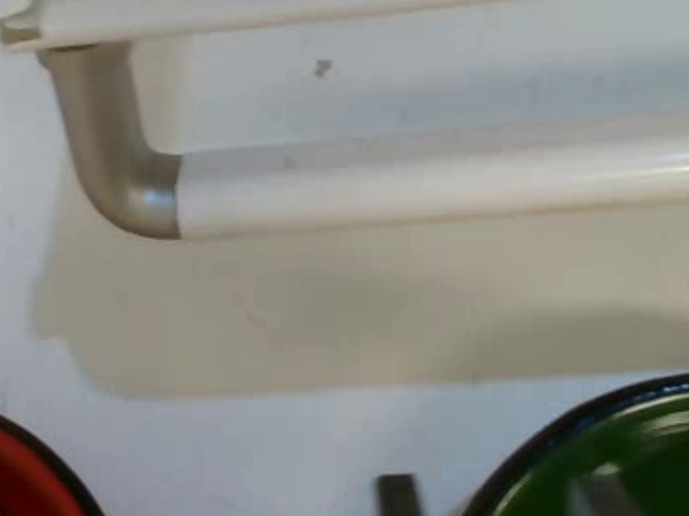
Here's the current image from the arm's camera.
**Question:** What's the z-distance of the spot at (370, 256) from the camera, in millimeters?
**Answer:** 372 millimeters

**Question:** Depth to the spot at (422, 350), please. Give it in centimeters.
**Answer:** 36 centimeters

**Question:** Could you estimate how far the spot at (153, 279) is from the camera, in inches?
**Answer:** 15 inches

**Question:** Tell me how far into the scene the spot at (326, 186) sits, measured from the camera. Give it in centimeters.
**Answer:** 25 centimeters

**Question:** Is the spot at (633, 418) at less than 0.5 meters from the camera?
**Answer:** Yes

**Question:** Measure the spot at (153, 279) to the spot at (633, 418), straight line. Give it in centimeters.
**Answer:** 16 centimeters

